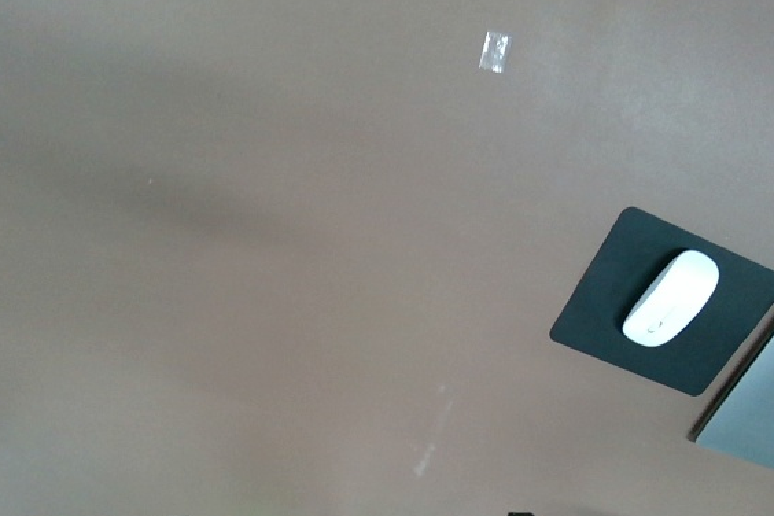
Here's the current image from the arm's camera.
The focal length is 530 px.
how long the mouse is? Tell me briefly.
Probably 4.4 in.
